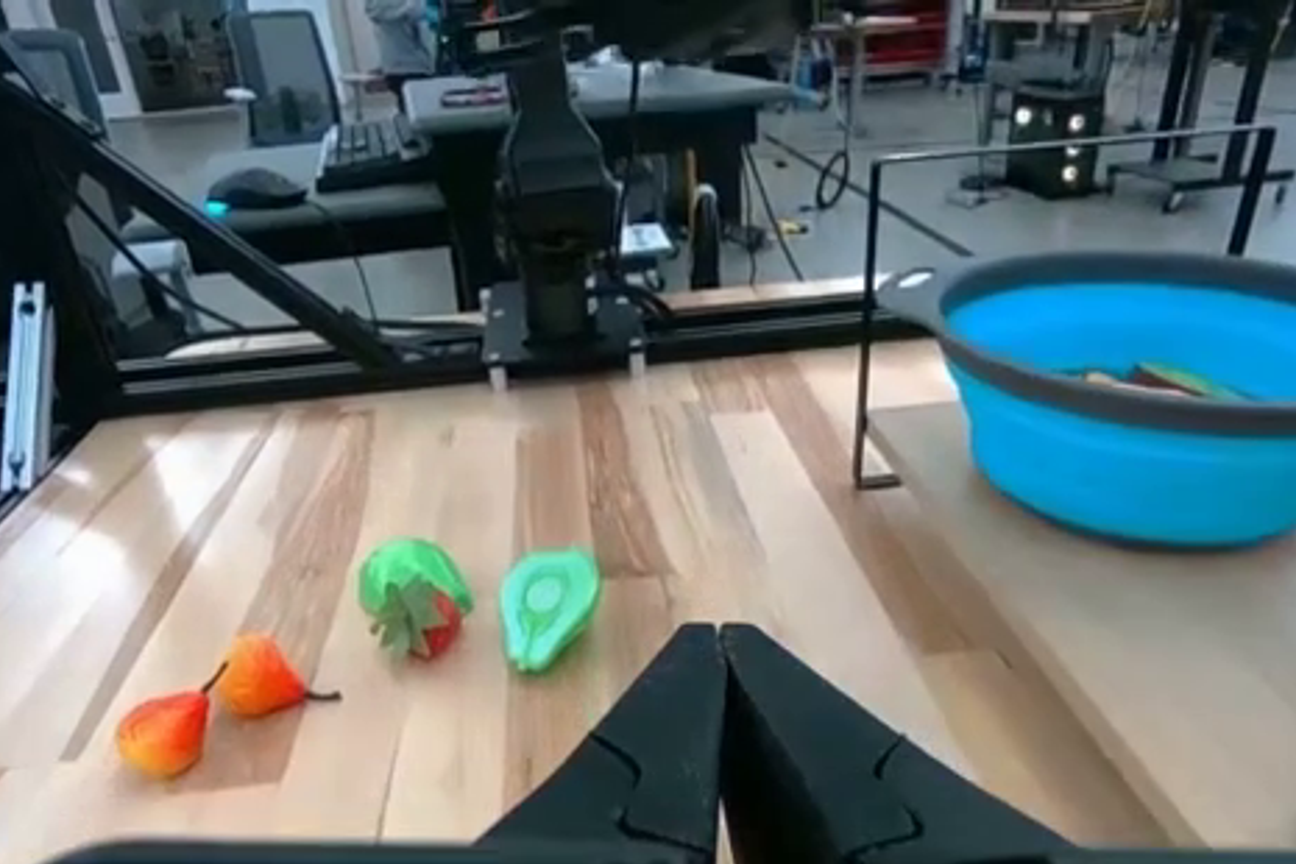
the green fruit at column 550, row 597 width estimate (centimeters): 4
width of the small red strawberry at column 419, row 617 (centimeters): 4
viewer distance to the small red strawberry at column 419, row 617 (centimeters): 41
